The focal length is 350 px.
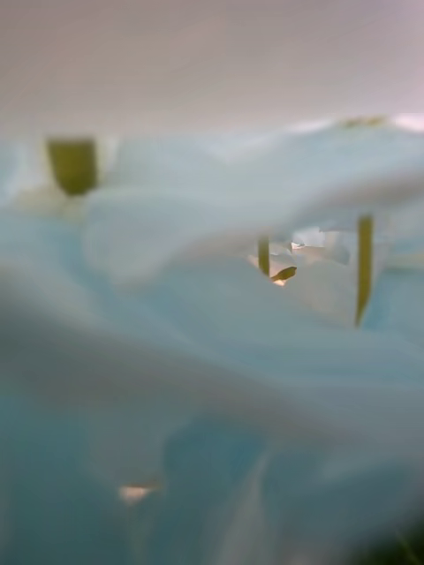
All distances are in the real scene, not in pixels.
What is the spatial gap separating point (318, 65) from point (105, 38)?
223mm

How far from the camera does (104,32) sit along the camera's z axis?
36.2 centimetres

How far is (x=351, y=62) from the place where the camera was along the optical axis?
0.293m

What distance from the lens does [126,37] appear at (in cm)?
35.4

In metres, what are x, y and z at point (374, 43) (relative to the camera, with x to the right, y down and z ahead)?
(0.141, -0.204, 0.291)

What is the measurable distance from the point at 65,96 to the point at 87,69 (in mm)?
36

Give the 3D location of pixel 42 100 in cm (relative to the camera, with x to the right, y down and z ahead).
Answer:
(-17.5, -19.5, 36.5)

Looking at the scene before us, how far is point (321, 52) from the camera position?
11.84 inches

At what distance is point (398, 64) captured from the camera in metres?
0.283

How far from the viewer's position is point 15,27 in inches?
15.45

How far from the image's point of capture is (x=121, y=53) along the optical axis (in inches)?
13.85

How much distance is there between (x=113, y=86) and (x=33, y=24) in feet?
0.477

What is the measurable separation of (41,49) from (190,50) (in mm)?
176

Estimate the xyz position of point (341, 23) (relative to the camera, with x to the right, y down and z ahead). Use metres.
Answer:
(0.117, -0.229, 0.301)

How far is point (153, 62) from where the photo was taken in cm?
34.0

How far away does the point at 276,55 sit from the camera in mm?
310

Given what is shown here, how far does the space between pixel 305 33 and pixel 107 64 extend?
0.642 feet

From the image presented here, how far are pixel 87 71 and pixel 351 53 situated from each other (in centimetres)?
25.6
